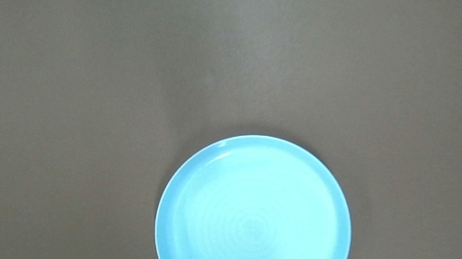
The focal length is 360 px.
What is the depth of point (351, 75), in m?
0.345
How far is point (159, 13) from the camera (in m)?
0.335
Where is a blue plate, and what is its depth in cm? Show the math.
Position in the image: (253, 215)
Edges: (158, 208), (350, 234)
Size in pixels = √((350 - 158)² + (234 - 208)²) = 194 px
Physical size ≈ 18.4 cm
Depth = focal length × physical size / size in pixels = 360 × 18.4 / 194 = 34.1 cm
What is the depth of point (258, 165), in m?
0.345
